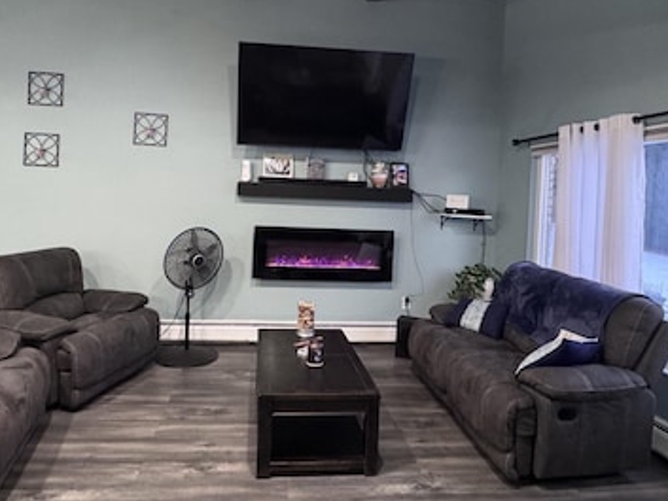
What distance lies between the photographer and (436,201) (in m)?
4.77

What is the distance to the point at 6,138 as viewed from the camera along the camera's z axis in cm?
404

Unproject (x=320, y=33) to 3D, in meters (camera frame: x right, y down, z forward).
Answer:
(-0.13, -1.97, 4.37)

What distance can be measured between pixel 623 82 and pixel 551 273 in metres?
1.35

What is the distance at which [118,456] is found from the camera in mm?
2713

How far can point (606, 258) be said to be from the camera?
339 cm

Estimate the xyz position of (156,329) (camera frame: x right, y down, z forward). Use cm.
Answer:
(-137, 58, 386)

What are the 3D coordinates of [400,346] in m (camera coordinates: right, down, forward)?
(0.54, 0.78, 4.38)

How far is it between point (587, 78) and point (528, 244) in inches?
57.1

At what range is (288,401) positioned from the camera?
259cm

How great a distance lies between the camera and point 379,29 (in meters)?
4.47

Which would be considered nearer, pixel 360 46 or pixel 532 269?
pixel 532 269

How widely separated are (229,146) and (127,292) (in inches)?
59.4

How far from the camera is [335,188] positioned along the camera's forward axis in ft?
14.7

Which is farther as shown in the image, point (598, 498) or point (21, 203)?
point (21, 203)

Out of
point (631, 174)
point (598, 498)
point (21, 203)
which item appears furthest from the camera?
point (21, 203)

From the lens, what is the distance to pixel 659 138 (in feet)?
10.4

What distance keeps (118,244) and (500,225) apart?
3475mm

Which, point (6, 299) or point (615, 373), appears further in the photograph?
point (6, 299)

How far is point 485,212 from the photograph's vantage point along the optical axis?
481 cm

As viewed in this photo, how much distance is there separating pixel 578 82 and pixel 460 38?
128 centimetres

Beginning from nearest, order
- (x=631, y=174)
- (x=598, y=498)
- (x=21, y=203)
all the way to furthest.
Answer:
(x=598, y=498) → (x=631, y=174) → (x=21, y=203)

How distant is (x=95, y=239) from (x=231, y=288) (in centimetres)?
125
